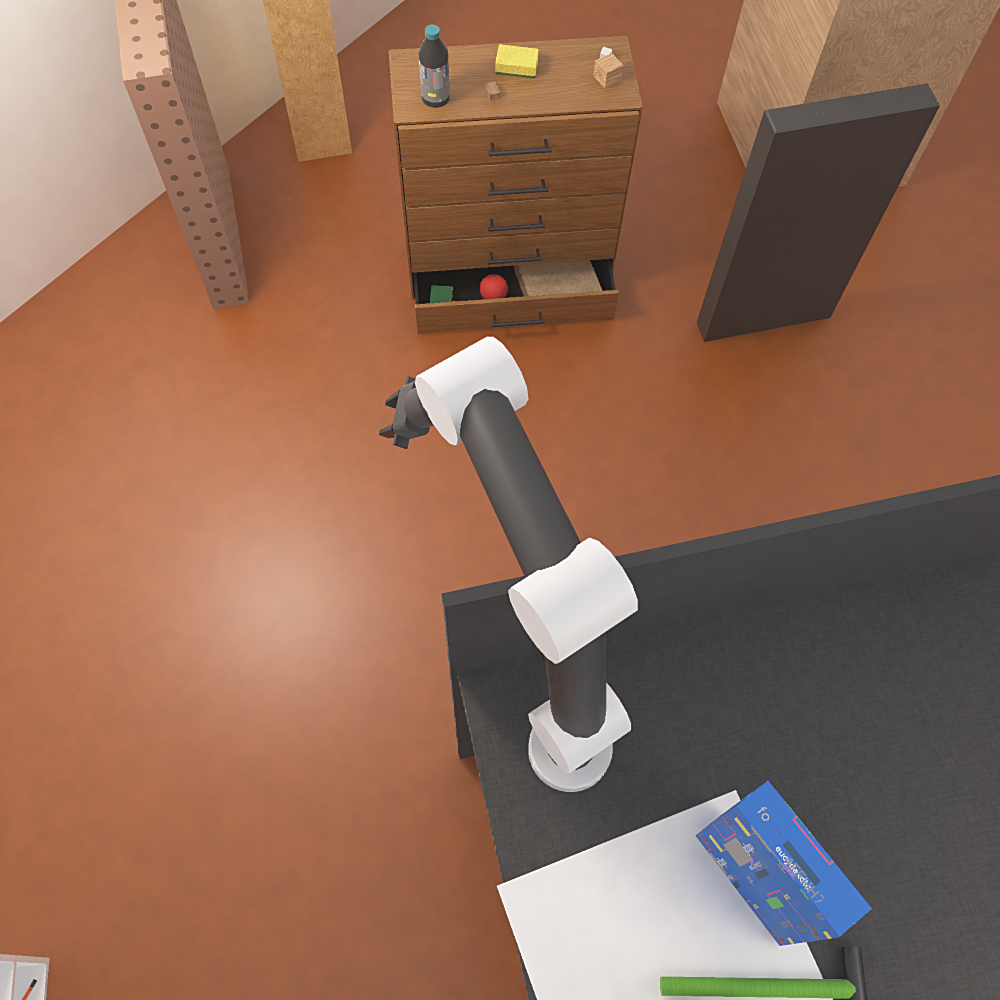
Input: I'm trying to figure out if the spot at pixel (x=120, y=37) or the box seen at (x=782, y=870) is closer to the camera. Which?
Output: box seen at (x=782, y=870)
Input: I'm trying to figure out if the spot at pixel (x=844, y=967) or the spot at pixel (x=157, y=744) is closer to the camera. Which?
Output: spot at pixel (x=844, y=967)
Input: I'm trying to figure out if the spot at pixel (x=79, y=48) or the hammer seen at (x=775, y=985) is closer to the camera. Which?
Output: hammer seen at (x=775, y=985)
